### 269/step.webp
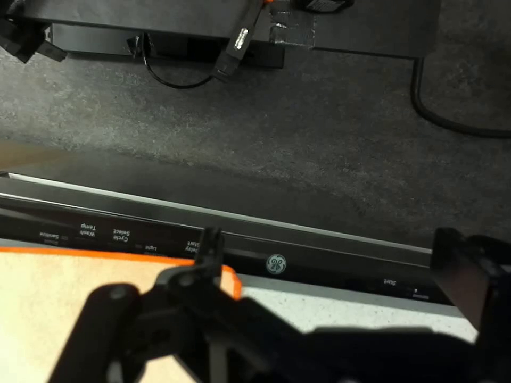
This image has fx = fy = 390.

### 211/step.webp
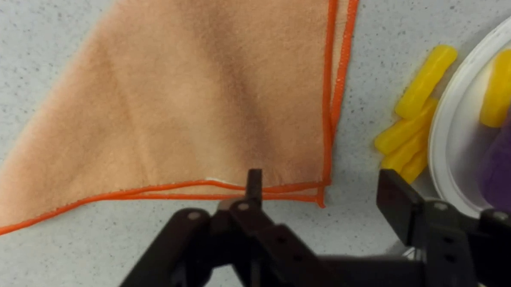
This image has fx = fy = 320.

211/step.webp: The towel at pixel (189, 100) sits 213 millimeters from the camera.
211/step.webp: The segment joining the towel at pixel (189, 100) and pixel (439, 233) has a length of 164 millimeters.
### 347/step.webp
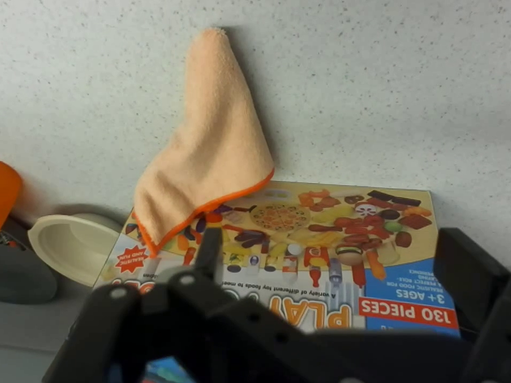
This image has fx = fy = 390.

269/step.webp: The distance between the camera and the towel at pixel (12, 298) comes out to 296 millimeters.
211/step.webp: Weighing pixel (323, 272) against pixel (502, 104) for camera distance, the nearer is pixel (323, 272).
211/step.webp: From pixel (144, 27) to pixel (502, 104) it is 243 millimeters.
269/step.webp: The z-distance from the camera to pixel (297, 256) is 400 millimeters.
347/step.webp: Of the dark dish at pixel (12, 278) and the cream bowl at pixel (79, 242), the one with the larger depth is the dark dish.
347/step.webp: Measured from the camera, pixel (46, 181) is 450 millimeters away.
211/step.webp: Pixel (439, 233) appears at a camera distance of 97 millimeters.
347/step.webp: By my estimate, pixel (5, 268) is 597 millimeters from the camera.
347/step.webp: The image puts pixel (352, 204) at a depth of 360 millimeters.
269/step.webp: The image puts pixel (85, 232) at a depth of 361 millimeters.
